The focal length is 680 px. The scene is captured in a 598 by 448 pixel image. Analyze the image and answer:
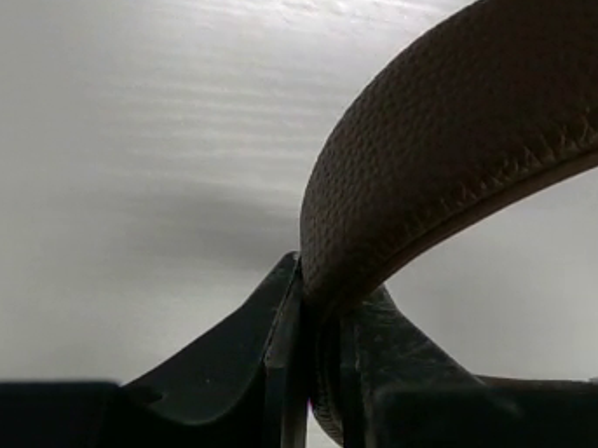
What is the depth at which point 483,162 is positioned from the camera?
0.293 feet

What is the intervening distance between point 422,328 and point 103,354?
125 millimetres

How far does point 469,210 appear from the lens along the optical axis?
92 millimetres

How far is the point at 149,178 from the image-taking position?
0.782 ft

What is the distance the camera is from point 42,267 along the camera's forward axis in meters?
0.23

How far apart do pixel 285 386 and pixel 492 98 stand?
0.05 m

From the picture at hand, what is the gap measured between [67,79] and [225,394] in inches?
6.96

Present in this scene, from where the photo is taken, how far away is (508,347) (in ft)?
0.98

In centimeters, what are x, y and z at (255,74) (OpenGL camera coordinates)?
(-1.5, 5.4, -24.6)

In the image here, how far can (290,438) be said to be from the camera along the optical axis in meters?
0.09

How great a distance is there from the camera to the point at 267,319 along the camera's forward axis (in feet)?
0.34

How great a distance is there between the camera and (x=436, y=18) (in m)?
0.27

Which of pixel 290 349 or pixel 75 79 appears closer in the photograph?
pixel 290 349

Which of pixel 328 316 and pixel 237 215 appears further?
pixel 237 215

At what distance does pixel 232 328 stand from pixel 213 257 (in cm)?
14.8

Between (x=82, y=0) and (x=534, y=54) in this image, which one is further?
(x=82, y=0)

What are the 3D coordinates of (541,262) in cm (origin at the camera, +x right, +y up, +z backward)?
(10.8, -1.7, -29.8)

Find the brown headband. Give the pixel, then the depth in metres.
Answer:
(576, 27), 0.088 metres
